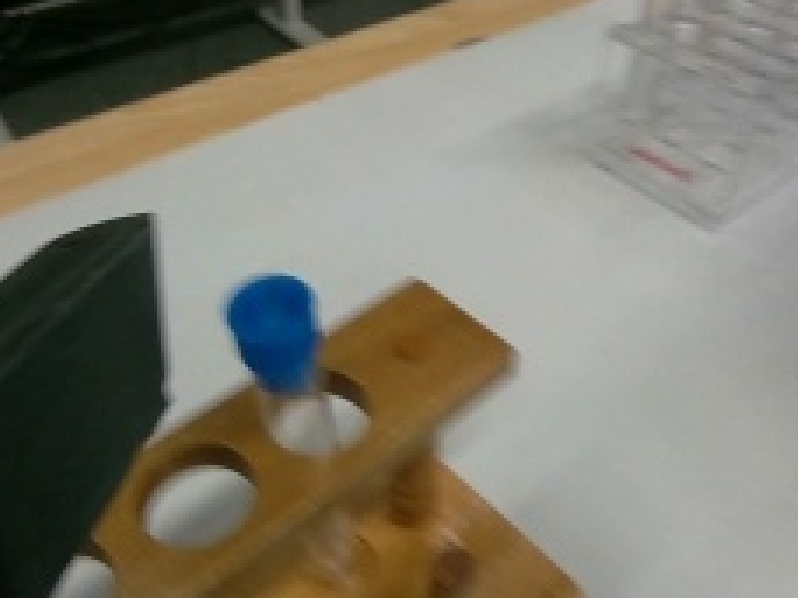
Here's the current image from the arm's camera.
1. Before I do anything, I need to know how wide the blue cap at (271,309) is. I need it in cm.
1.4
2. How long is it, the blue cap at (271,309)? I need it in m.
0.022
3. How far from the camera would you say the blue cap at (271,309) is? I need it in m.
0.139
